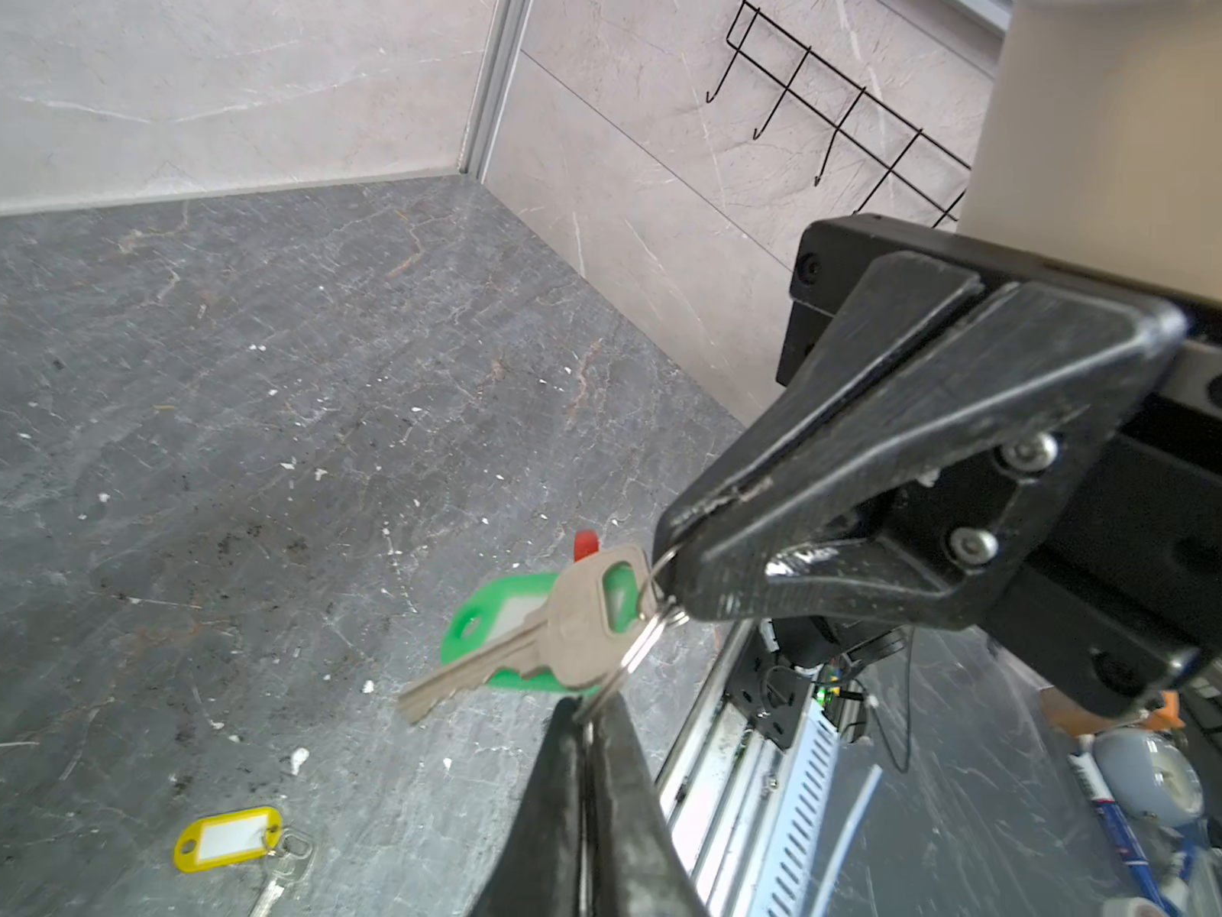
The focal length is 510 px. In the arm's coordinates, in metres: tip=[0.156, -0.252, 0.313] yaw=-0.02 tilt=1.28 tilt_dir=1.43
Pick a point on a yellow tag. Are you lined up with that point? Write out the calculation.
Yellow tag: at (230, 838)
Where the gripper would land if it went straight down: (584, 731)
Offset right in the image: about -0.085 m
Offset up in the image: about 0.024 m, after correcting for the viewing angle (in raw pixels, the point is below the landing spot)
Image right, in the arm's axes = (cos(yaw), sin(yaw)) = (cos(-0.02), sin(-0.02)) = (1.000, -0.020)
Image up, in the arm's axes = (-sin(yaw), cos(yaw)) = (0.020, 1.000)
Move = offset right * image right + offset up * image up = -0.085 * (1.000, -0.020) + 0.024 * (0.020, 1.000) = (-0.085, 0.026) m
Target = tip + move = (0.156, -0.252) + (-0.085, 0.026) = (0.071, -0.226) m
Length of the move = sqrt((-0.085)^2 + 0.026^2) = 0.089 m
Lined up (within 0.02 m)? 0.089 >= 0.02, so no
